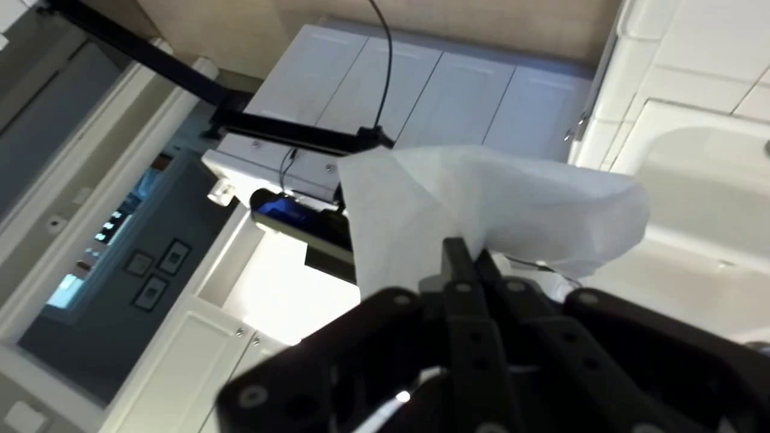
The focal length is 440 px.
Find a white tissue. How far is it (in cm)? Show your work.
Position in the image: (512, 204)
Opposite edges: (348, 225), (648, 199)
Apparent size = √((648 − 348)² + (225 − 199)²) = 301 px
Real size ≈ 12.1 cm
Distance from the camera = focal length × real size / apparent size = 440 × 12.1 / 301 = 17.7 cm
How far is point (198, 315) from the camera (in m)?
1.93
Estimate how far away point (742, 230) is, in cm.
90.2
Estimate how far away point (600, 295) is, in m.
0.12
